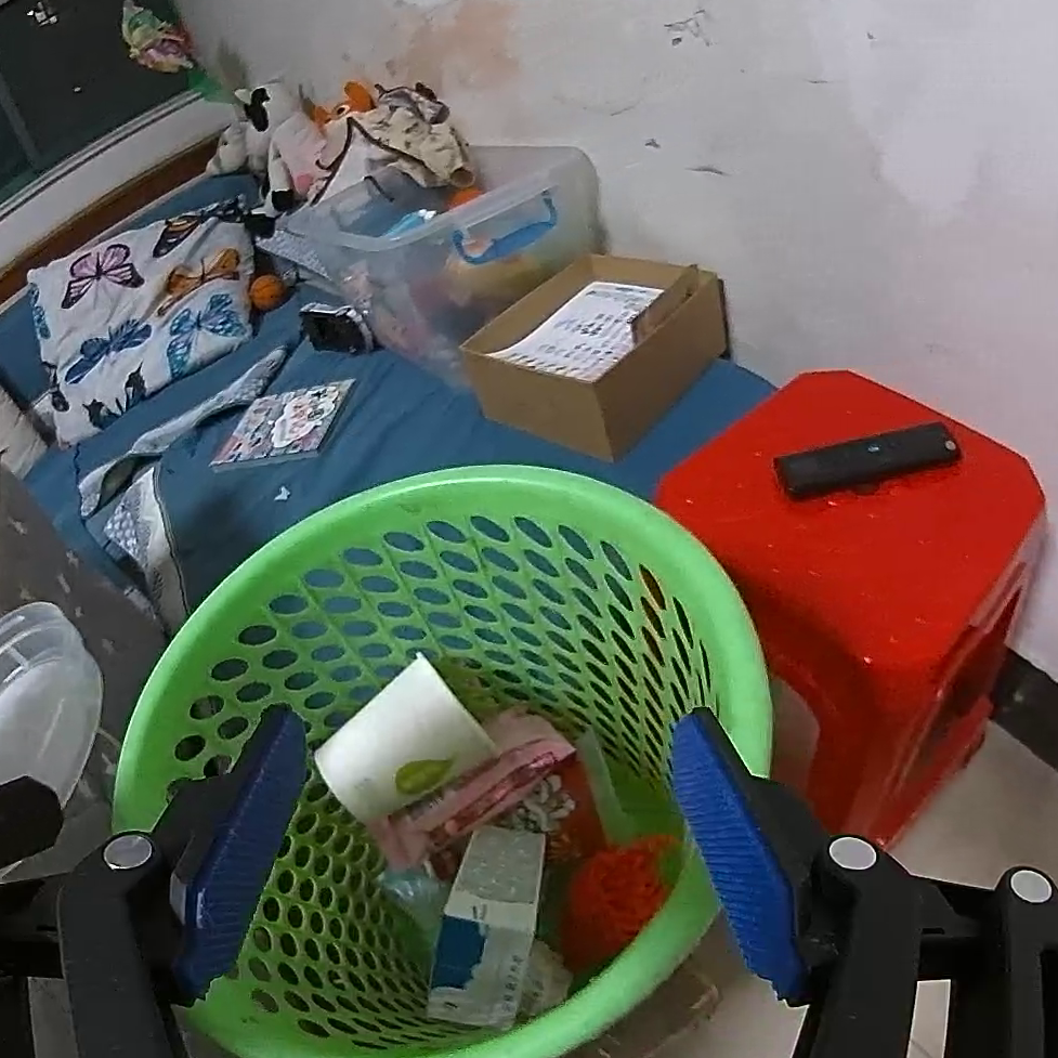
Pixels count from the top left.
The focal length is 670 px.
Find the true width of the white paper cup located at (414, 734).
5.8cm

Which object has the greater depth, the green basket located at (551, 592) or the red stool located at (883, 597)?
The red stool

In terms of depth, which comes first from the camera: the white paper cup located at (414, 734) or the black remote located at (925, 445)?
The white paper cup

